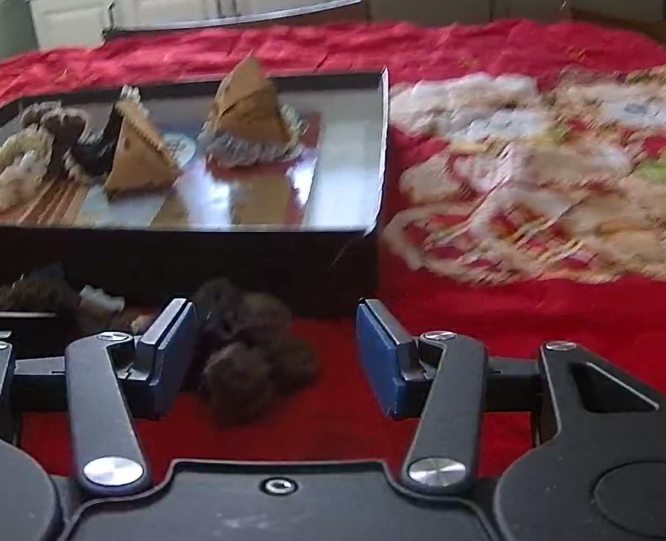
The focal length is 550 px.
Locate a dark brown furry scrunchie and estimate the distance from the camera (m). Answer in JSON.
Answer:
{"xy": [248, 347], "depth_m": 0.181}

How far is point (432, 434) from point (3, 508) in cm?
5.3

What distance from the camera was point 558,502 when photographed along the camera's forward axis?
0.179ft

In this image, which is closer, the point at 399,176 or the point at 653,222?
the point at 653,222

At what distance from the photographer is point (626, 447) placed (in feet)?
0.20

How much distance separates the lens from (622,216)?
0.871 feet

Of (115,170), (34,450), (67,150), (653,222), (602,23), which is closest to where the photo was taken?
(34,450)

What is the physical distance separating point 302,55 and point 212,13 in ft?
4.76

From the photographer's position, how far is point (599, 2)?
4.036ft

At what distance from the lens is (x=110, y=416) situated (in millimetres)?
70

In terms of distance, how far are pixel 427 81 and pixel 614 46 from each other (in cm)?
23.7

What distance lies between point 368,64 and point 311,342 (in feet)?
1.26

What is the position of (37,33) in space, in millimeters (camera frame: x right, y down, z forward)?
(-1226, -954, 1903)

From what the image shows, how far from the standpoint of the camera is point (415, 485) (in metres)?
0.06

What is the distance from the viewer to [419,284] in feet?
0.78

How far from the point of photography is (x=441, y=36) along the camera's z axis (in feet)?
1.90

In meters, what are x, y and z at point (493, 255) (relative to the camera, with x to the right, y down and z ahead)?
(0.074, -0.005, 0.247)

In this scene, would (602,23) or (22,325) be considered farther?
(602,23)
